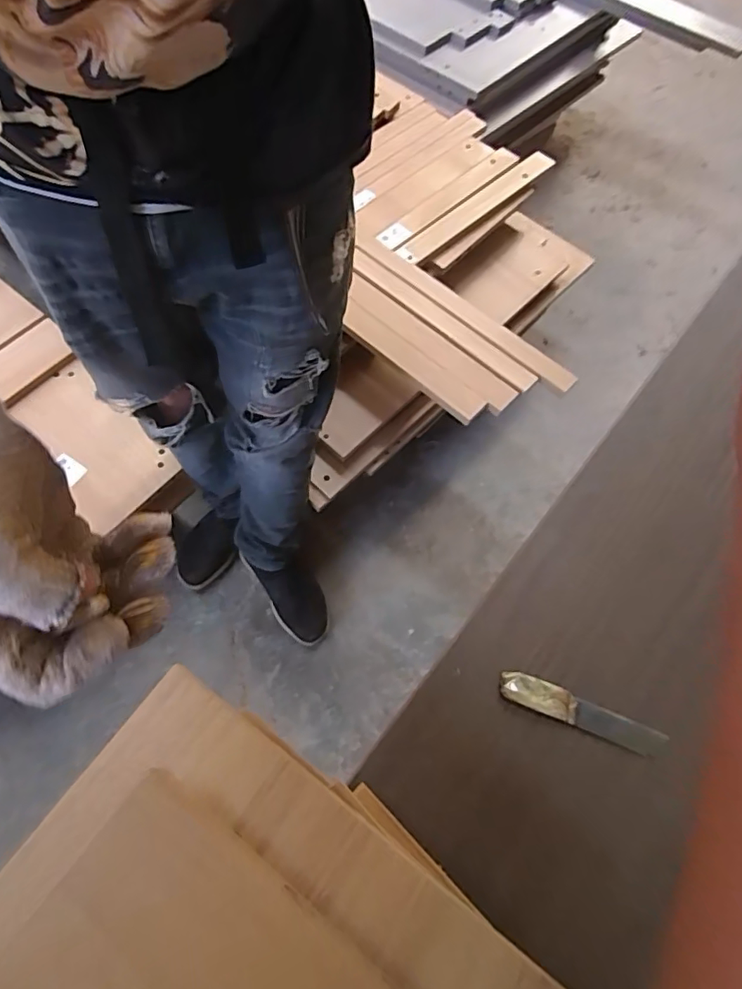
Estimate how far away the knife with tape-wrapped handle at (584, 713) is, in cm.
35.7
